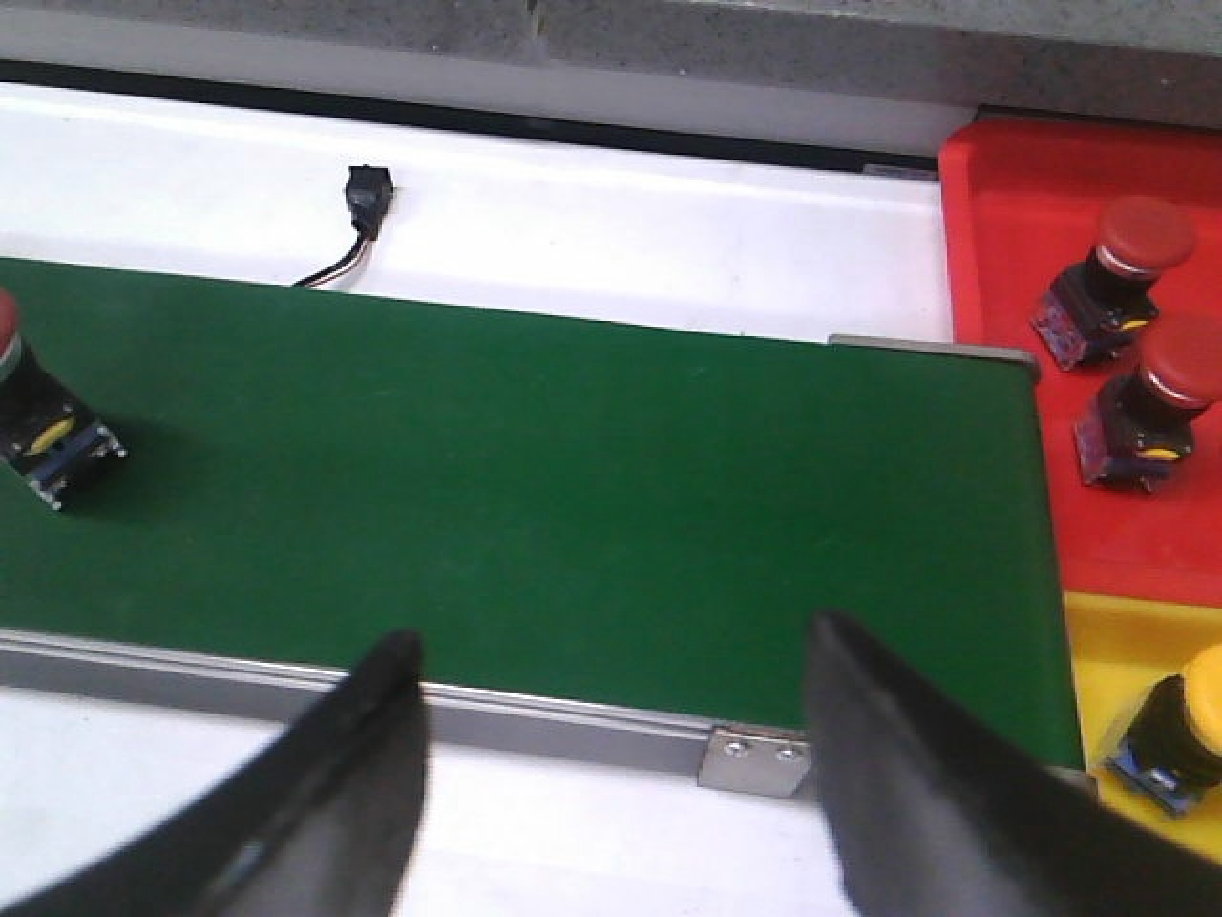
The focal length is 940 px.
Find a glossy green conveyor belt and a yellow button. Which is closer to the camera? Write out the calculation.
Glossy green conveyor belt: at (613, 514), depth ≈ 31.9 cm
Yellow button: at (1203, 673), depth ≈ 28.5 cm
Depths: 28.5 < 31.9
Answer: yellow button
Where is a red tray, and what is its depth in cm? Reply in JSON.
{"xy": [1028, 186], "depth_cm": 48.2}
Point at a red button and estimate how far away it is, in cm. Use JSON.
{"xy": [1148, 234], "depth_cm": 37.3}
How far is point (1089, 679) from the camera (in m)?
0.356
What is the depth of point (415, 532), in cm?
31.5
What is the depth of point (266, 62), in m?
0.508
